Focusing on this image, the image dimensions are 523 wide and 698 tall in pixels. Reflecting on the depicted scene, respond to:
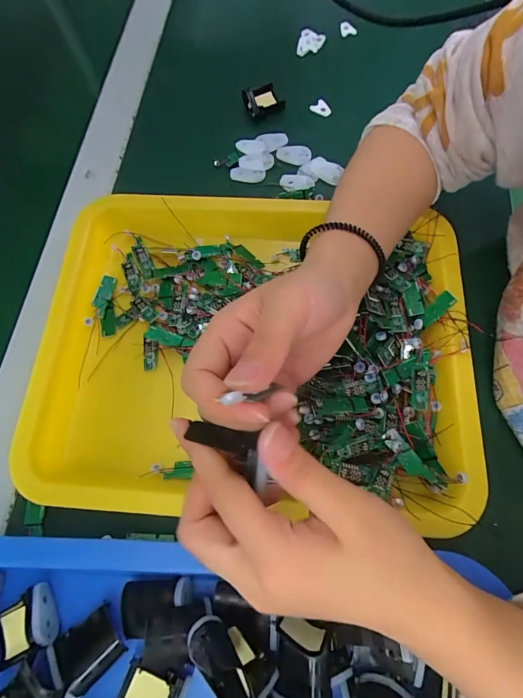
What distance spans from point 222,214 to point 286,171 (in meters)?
0.10

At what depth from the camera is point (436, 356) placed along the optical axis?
27.1 centimetres

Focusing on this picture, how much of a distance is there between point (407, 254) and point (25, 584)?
1.257ft

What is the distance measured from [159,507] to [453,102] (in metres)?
0.33

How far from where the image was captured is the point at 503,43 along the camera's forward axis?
20.0 cm

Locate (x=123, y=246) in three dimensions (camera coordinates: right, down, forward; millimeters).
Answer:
(-131, -97, 333)

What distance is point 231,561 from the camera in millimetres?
149

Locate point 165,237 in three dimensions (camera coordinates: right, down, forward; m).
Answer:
(-0.092, -0.107, 0.337)

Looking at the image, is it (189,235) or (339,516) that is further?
(189,235)

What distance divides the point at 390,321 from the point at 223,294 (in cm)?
14.1

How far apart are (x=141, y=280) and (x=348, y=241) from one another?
7.81 inches

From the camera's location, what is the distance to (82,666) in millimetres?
223

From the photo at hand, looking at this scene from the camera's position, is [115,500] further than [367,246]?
Yes

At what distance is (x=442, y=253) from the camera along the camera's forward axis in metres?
0.29

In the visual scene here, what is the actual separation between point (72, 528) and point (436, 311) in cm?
32.5

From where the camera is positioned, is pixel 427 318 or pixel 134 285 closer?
pixel 427 318

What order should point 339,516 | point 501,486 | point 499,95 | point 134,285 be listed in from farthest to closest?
point 134,285, point 501,486, point 499,95, point 339,516

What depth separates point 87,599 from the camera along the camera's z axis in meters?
0.24

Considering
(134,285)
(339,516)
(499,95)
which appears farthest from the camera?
(134,285)

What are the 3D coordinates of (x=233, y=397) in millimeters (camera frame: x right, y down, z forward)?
(-10, 17, 125)

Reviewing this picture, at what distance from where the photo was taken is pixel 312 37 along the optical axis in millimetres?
429

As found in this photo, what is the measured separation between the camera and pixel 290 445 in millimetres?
144

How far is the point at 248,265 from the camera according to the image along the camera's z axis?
0.32 m
